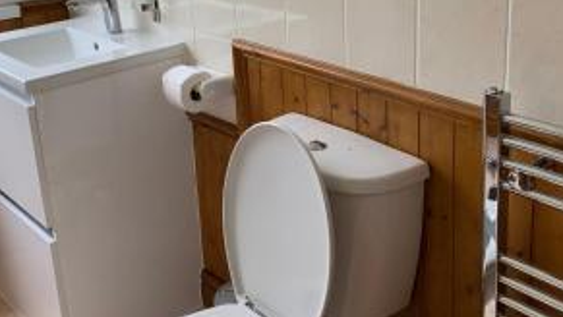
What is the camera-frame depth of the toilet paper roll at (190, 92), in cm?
189.7
